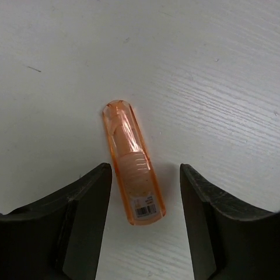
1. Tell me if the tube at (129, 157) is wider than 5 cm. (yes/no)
no
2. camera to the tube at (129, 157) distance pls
around 5.8 in
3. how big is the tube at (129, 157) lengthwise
around 3.3 in
